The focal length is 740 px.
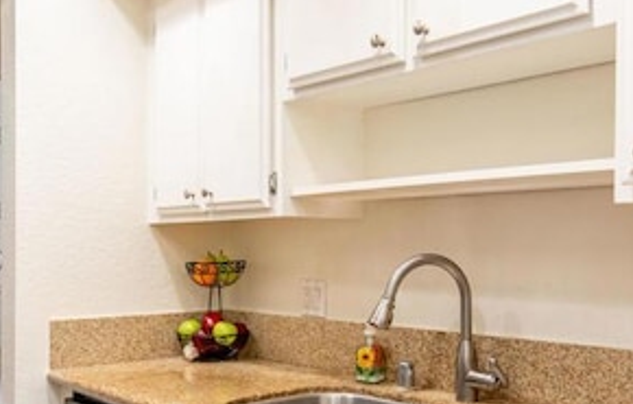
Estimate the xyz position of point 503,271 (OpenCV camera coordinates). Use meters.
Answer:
(0.45, 0.17, 1.81)

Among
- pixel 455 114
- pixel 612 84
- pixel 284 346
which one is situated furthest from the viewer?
pixel 284 346

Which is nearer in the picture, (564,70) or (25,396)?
(564,70)

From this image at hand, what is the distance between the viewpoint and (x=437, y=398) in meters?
1.77

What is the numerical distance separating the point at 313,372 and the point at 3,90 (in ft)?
4.13

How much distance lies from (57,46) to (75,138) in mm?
275

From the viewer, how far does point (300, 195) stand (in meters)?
1.98

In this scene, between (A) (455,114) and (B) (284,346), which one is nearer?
(A) (455,114)

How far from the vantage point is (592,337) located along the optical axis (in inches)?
64.2

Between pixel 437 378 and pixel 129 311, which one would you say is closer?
pixel 437 378

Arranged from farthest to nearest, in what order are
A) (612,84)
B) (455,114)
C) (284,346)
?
(284,346), (455,114), (612,84)

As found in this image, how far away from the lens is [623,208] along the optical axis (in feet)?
5.30

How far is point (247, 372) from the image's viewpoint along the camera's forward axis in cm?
217

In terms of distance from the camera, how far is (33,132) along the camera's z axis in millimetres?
2191

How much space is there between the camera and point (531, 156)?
174 centimetres

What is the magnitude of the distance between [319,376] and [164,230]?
77 centimetres

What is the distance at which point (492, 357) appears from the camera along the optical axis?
1773mm

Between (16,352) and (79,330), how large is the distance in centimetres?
21

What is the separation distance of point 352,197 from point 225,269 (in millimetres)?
673

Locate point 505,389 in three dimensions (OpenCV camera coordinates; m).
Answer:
(0.44, 0.44, 1.74)

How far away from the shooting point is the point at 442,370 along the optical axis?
6.20ft

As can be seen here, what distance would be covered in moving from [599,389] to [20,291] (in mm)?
1572

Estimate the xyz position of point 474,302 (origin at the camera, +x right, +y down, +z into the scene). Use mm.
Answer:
(392, 254, 1856)
